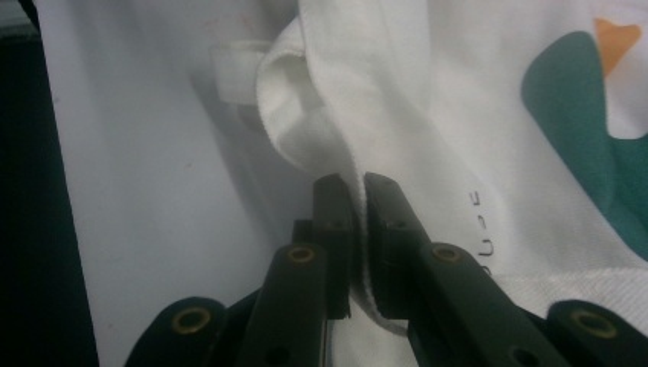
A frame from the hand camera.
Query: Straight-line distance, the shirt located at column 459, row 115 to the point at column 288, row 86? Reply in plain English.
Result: The shirt located at column 459, row 115 and the point at column 288, row 86 are 96 millimeters apart.
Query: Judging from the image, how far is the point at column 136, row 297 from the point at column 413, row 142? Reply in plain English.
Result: The direct distance between the point at column 136, row 297 and the point at column 413, row 142 works out to 122 millimeters.
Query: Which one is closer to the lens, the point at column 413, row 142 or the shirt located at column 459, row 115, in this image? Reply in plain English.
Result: Between the point at column 413, row 142 and the shirt located at column 459, row 115, the lens is nearest to the point at column 413, row 142.
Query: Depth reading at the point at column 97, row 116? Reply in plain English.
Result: The camera's distance to the point at column 97, row 116 comes out to 160 millimeters.
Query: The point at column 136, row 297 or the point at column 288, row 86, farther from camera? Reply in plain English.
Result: Measured from the camera, the farther of the point at column 136, row 297 and the point at column 288, row 86 is the point at column 136, row 297.
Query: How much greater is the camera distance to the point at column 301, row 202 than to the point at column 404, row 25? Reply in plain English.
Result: The front-to-back separation from the point at column 404, row 25 back to the point at column 301, row 202 is 28 millimeters.
